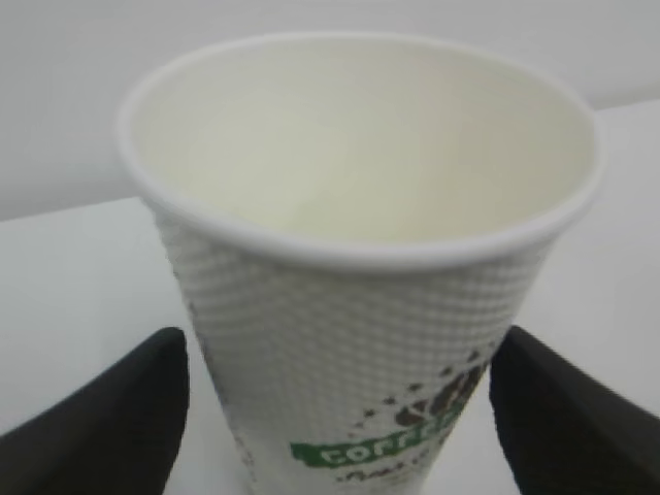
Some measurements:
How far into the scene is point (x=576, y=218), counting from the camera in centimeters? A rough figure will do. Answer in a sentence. Point (x=576, y=218) lies at roughly 28 cm from the camera.
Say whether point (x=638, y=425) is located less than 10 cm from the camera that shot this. Yes.
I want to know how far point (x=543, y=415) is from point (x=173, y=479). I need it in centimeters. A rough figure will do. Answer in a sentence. The direct distance between point (x=543, y=415) and point (x=173, y=479) works out to 12 cm.
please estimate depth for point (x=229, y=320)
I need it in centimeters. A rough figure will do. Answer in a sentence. The estimated depth of point (x=229, y=320) from the camera is 8 cm.
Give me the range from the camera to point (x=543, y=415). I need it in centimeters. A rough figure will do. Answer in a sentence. The z-distance from the camera to point (x=543, y=415) is 9 cm.
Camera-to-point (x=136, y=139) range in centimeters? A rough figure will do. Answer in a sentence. The estimated depth of point (x=136, y=139) from the camera is 9 cm.
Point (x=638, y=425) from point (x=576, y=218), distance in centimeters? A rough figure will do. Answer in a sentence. As the crow flies, point (x=638, y=425) to point (x=576, y=218) is 23 cm.
